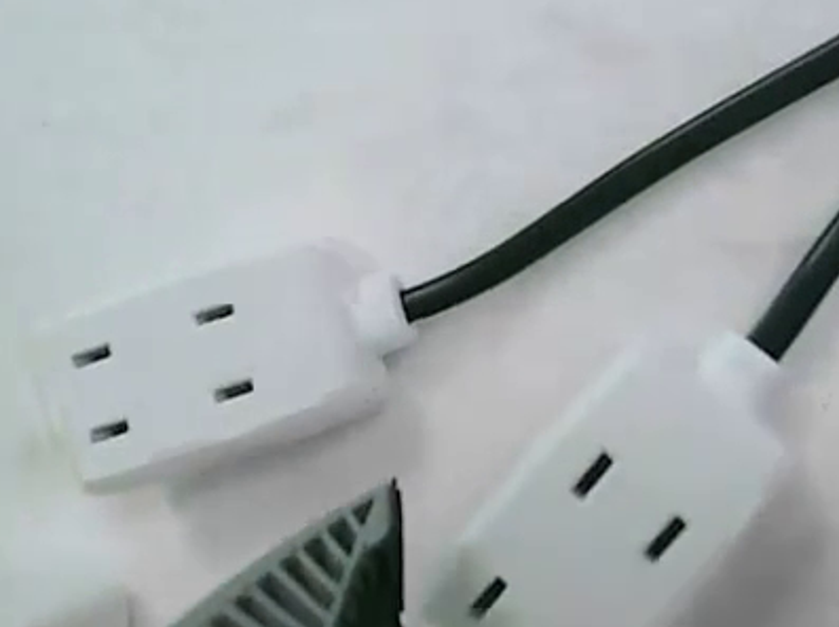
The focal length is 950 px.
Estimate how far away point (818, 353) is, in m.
0.134
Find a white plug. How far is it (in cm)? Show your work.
Position in the image: (241, 357)
Edges: (53, 414), (400, 311)
Size in pixels = √((400 - 53)² + (414 - 311)²) = 362 px
Physical size ≈ 5.8 cm
Distance = focal length × physical size / size in pixels = 950 × 5.8 / 362 = 15.2 cm
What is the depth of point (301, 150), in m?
0.163
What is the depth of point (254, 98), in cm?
16.7
